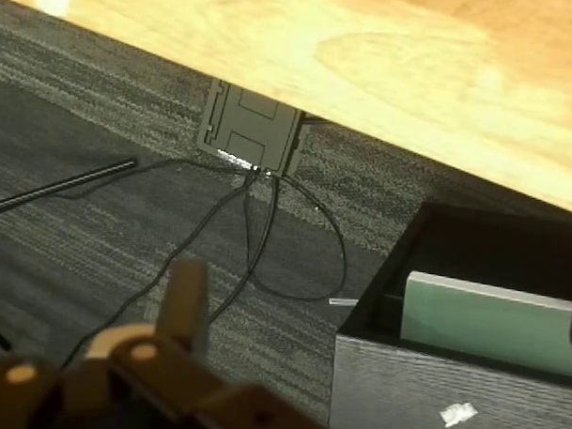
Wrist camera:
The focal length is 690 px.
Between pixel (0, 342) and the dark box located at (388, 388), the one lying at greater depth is pixel (0, 342).
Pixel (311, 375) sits 130.5 centimetres from the camera.
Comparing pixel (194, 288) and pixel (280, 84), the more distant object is pixel (280, 84).
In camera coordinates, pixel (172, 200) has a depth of 129.4 centimetres.
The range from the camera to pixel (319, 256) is 122.1 centimetres.
